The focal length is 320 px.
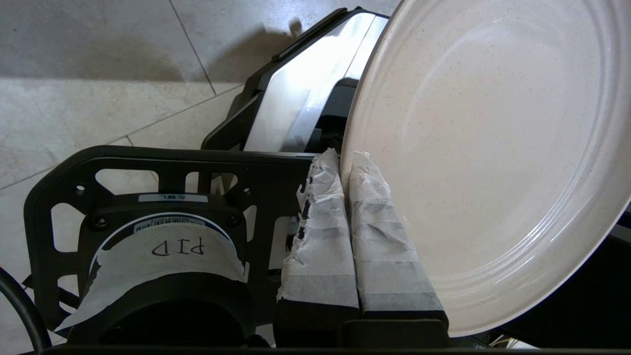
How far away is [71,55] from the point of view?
52.6 cm

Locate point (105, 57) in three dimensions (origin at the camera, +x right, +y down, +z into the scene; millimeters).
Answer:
(-361, -213, 545)

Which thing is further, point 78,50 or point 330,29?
point 78,50

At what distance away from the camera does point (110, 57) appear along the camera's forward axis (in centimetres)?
54.8

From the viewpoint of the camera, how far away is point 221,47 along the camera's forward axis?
0.609 meters

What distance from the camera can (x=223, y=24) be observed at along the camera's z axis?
0.597 m

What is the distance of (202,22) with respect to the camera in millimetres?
582

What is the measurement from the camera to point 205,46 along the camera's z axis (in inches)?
23.56

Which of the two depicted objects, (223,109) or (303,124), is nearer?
(303,124)

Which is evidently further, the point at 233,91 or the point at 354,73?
the point at 233,91

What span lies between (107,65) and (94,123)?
10.6 cm

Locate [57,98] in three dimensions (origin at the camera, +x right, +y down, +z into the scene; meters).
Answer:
(-0.440, -0.142, 0.541)

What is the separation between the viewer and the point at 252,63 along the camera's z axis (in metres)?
0.646

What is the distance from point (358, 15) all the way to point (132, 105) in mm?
432

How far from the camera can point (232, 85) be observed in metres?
0.643

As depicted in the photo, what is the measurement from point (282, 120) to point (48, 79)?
0.412m

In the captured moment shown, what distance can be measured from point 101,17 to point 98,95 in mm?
128
